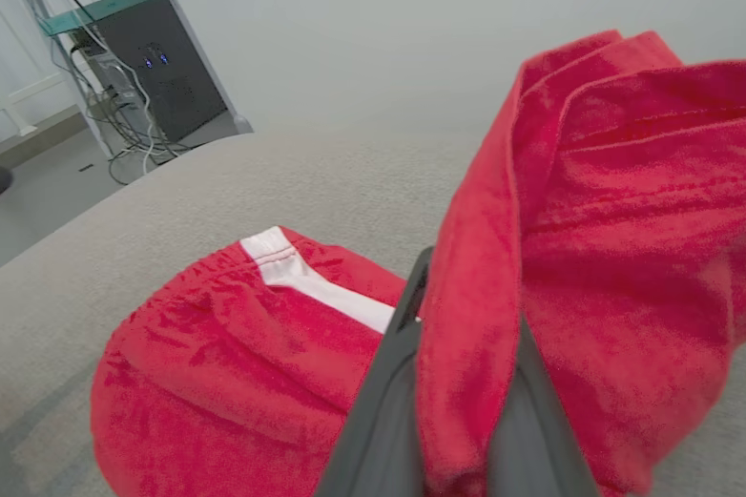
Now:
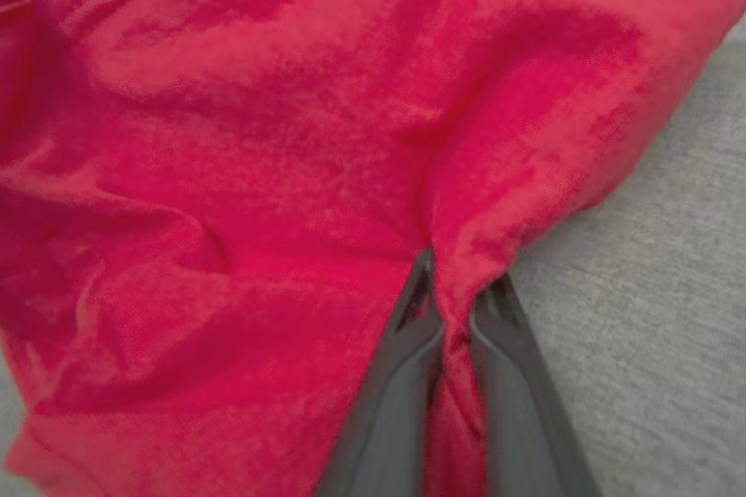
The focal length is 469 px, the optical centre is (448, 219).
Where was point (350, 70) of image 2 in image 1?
[358, 364]
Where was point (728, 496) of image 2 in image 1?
out of view
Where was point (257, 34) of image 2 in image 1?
[305, 343]
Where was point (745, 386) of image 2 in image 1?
out of view
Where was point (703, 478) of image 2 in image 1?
out of view
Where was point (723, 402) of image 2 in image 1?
out of view
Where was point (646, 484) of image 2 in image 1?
out of view
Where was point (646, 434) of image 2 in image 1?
out of view
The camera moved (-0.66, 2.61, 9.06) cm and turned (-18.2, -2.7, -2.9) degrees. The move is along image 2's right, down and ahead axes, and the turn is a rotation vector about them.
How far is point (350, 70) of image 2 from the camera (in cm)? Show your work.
Match in image 1: (358, 364)
Lens distortion: small
Corrected for the turn = (358, 364) rotated by (18.2, 2.7, 2.9) degrees = (381, 206)
Disparity in y = 206 − 70 = 136 px
Pixels from centre = 206 − 219 = -13 px
Depth = (focal length × move down − pixels from centre × move ahead) / disparity = (469 × 2.61 − (-13) × 9.06) / 136 = (1224.09 − (-117.78)) / 136 = 1341.87 / 136 = 9.9 cm
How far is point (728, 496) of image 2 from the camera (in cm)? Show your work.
Match in image 1: out of view, so can't triangulate
Depth ≈ 7.3 cm
